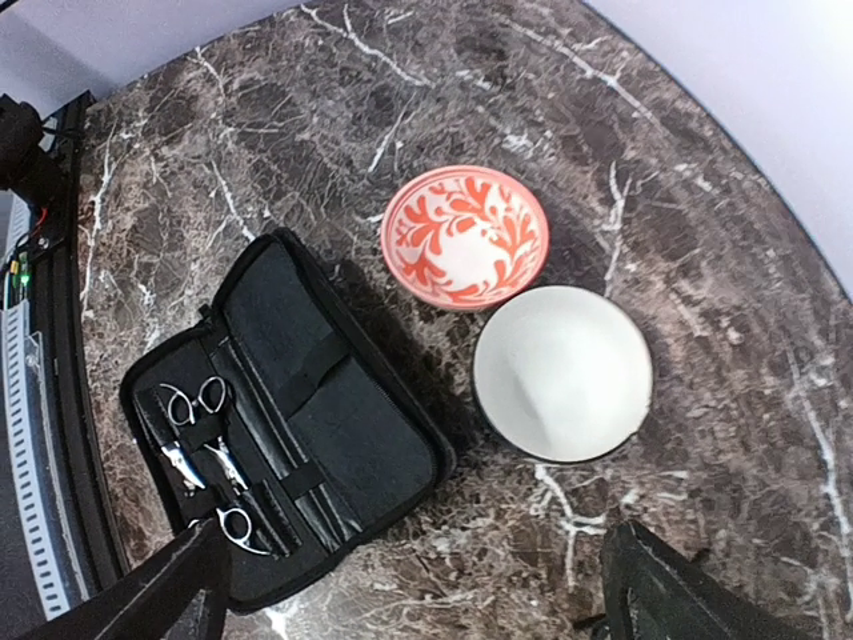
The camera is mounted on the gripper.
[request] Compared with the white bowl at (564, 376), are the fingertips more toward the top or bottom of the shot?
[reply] bottom
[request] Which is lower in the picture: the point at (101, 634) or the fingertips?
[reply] the point at (101, 634)
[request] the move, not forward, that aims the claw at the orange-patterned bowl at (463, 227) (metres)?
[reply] right by 0.037 meters, up by 0.002 meters
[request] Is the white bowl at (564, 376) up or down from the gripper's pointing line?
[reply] down
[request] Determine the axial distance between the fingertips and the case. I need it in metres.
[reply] 0.163 meters
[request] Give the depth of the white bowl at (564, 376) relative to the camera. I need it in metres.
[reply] 0.275 meters
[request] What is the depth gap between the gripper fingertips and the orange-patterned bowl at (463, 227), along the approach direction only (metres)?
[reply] 0.286 meters
